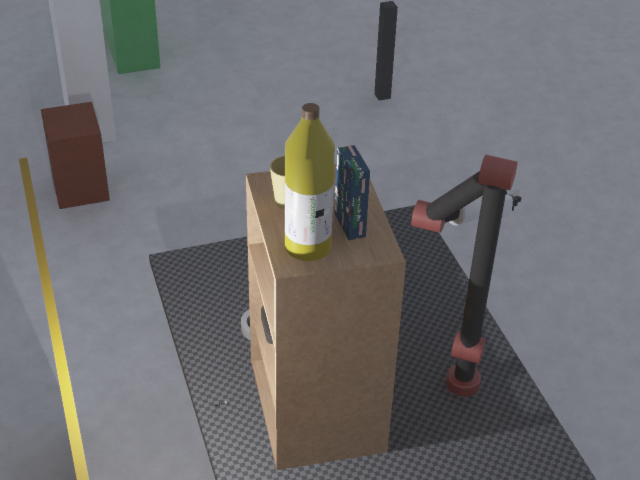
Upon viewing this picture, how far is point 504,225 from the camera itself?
3.99 m

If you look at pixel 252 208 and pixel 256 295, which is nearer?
pixel 252 208

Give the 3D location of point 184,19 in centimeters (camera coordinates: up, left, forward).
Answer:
(106.8, 65.6, 515.8)

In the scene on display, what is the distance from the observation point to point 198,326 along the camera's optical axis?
8.679ft

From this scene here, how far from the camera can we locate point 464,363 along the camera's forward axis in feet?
7.99

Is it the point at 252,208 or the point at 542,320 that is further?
the point at 542,320

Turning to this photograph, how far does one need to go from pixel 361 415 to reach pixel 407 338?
0.42 meters

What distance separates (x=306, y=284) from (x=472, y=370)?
0.65 m

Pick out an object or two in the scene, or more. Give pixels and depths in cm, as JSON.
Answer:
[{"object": "bottle", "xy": [309, 187], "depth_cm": 188.5}]

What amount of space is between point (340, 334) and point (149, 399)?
137.0cm

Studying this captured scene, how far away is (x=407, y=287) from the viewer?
277.3 cm

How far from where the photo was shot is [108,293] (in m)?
3.66

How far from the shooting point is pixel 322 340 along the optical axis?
6.837 feet

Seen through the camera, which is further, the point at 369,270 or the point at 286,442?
the point at 286,442

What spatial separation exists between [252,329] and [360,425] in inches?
14.52

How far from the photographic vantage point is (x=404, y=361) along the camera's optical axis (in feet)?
8.43

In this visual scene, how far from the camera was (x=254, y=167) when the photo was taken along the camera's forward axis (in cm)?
423.8

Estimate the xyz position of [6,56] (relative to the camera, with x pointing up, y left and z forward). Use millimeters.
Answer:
(836, 1429, 4854)
